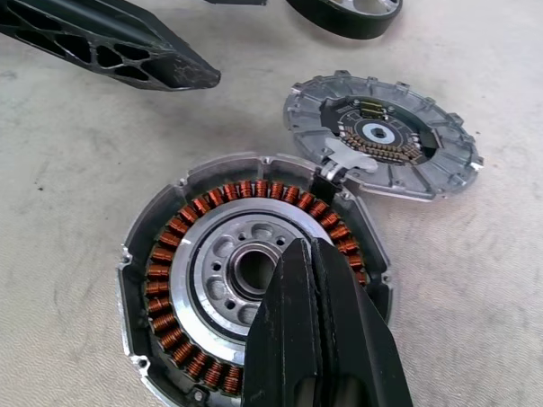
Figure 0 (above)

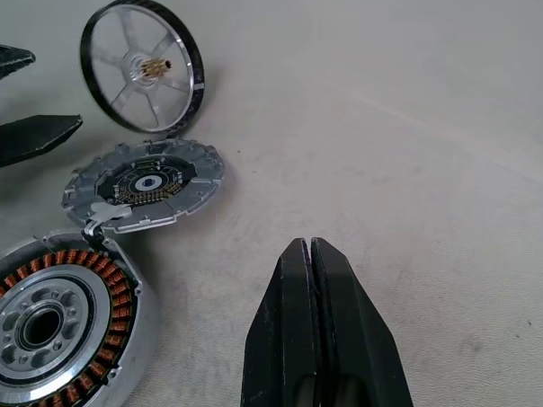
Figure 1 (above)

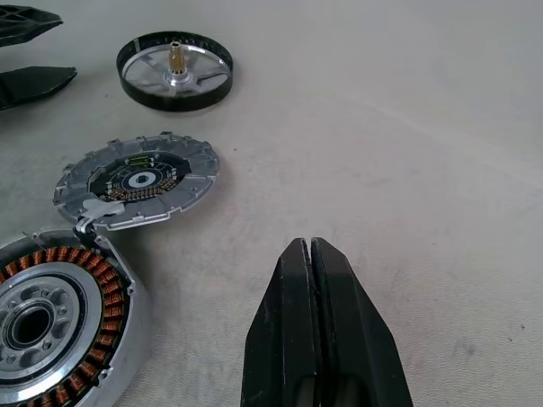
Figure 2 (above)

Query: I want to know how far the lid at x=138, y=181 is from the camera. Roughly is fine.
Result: 20 cm
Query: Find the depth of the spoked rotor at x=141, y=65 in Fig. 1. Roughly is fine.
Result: 23 cm
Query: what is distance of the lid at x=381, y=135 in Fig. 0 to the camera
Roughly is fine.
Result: 16 cm
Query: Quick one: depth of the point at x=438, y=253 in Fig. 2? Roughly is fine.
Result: 18 cm
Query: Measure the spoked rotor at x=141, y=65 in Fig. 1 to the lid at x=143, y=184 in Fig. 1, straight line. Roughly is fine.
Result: 9 cm
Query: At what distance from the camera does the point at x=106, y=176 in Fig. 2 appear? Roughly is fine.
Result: 20 cm
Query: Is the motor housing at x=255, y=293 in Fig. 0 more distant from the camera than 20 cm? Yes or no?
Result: no
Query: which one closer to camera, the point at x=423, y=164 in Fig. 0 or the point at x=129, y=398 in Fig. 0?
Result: the point at x=129, y=398 in Fig. 0
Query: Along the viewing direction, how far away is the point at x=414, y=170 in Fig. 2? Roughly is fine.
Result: 21 cm
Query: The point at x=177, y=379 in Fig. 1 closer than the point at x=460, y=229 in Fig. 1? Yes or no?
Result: yes
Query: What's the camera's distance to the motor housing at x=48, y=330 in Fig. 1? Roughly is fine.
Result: 15 cm
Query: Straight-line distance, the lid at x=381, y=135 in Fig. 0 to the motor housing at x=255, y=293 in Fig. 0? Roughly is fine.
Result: 9 cm
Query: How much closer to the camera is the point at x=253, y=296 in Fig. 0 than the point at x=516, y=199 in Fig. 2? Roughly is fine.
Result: 8 cm
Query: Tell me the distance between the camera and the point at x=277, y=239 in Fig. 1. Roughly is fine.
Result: 19 cm
